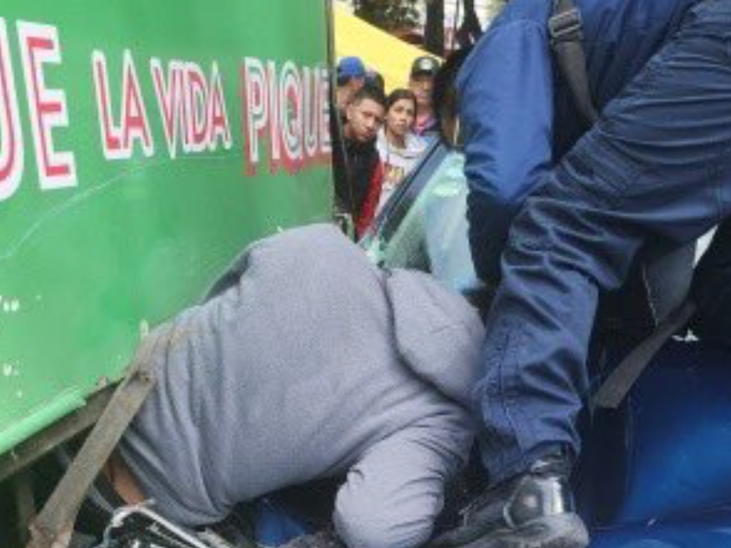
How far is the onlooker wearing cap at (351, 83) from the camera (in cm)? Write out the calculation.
Endpoints: (341, 57), (342, 110)
Actual size ≈ 30.2 cm
Apparent size = √((342 - 341)² + (110 - 57)²) = 53 px
Focal length ≈ 1180 px
Depth = focal length × actual size / apparent size = 1180 × 30.2 / 53 = 672.4 cm
